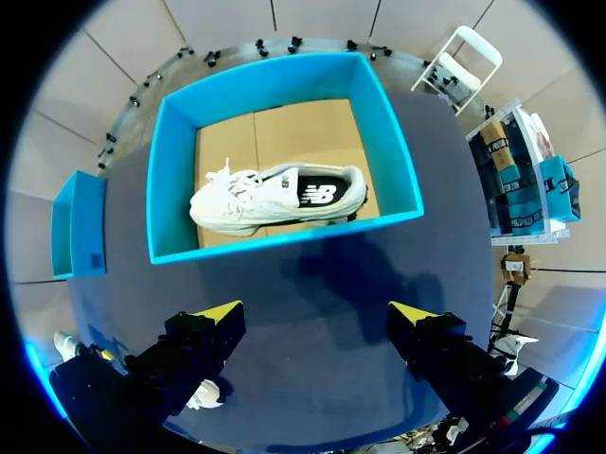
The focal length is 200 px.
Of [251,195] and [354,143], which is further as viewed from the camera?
[354,143]

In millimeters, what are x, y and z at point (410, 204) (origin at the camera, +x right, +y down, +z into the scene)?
(123, -37, 239)

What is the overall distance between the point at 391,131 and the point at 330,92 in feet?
0.65

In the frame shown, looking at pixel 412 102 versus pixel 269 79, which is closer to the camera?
pixel 269 79

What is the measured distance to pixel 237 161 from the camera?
0.35 m

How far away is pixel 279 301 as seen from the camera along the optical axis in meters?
0.35

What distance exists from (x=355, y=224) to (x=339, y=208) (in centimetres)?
4.5

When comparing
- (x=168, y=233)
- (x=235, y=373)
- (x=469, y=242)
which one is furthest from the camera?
(x=469, y=242)

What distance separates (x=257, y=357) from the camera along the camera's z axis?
0.34 metres

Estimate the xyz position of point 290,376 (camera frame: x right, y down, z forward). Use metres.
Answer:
(-0.054, 0.301, 0.335)

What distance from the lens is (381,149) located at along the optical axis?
29.1 centimetres

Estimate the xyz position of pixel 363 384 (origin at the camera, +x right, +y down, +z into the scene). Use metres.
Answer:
(0.103, 0.334, 0.336)

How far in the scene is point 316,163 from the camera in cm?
35.9

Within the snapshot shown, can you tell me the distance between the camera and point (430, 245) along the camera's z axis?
1.178 ft

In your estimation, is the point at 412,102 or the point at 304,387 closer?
the point at 304,387

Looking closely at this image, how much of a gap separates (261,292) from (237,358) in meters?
0.17

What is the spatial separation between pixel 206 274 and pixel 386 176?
14.68 inches

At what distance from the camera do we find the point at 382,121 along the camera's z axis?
257mm

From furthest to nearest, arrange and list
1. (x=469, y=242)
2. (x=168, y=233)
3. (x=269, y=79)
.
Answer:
(x=469, y=242), (x=269, y=79), (x=168, y=233)

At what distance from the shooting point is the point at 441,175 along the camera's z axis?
0.37 meters

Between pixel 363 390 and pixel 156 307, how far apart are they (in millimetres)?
514

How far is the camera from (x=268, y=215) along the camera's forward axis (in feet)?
0.87

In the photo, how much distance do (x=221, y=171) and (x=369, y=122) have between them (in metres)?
0.26
